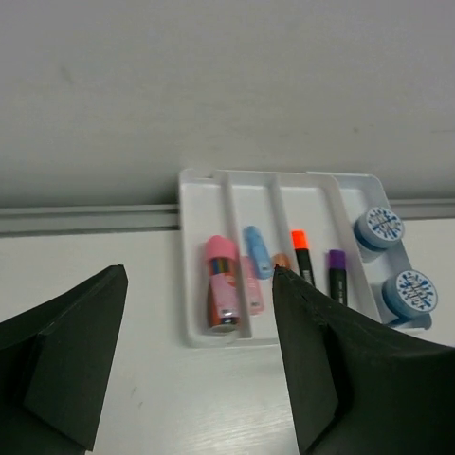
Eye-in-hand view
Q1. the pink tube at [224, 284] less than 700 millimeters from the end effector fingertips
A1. Yes

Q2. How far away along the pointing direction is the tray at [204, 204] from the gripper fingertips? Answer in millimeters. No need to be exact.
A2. 325 millimeters

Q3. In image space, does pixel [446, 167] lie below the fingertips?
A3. No

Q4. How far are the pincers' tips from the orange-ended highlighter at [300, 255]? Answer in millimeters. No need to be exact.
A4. 427 millimeters

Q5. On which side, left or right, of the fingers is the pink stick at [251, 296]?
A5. Right

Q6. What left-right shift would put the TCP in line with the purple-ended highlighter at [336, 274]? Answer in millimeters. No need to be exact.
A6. Right by 192 millimeters

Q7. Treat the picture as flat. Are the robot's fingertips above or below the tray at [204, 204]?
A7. Below

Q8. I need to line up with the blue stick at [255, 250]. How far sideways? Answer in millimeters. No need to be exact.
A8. Right by 71 millimeters

